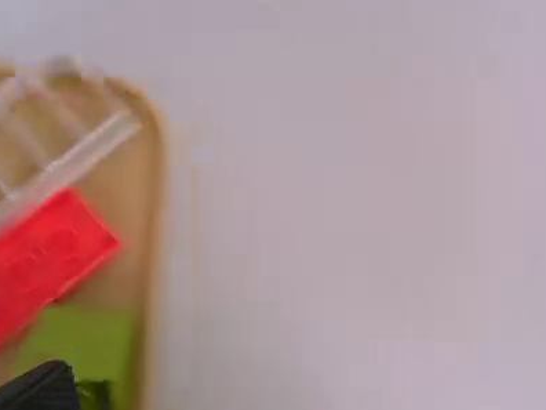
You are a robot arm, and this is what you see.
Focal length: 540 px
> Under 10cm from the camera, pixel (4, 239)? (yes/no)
No
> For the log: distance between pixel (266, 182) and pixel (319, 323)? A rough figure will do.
Roughly 6cm
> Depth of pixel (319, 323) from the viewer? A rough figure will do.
Roughly 23cm
